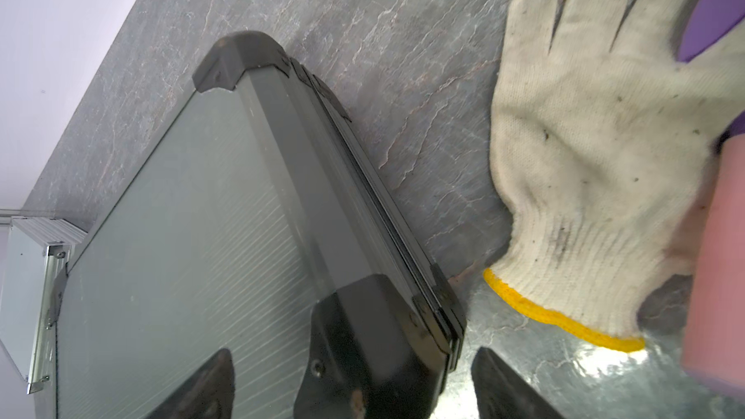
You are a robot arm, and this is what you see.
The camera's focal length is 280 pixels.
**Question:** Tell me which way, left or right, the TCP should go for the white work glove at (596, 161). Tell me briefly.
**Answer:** For the white work glove at (596, 161), it's right.

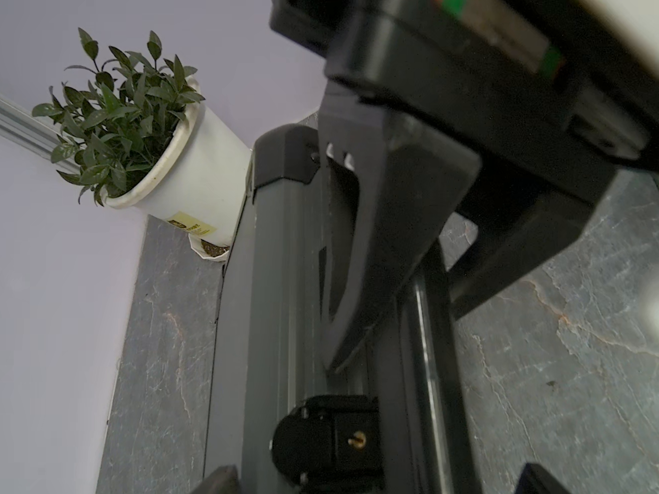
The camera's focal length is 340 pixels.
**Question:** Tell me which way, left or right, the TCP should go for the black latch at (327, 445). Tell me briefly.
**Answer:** For the black latch at (327, 445), it's left.

